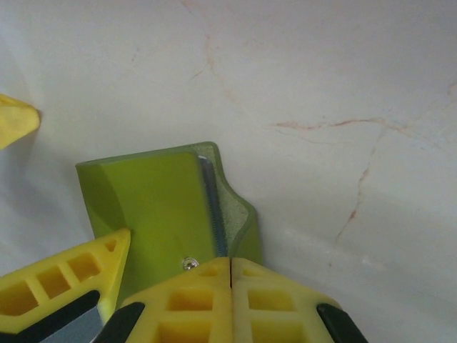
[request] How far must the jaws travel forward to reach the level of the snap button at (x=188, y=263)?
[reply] ~23 mm
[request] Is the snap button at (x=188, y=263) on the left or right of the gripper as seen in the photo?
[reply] Left
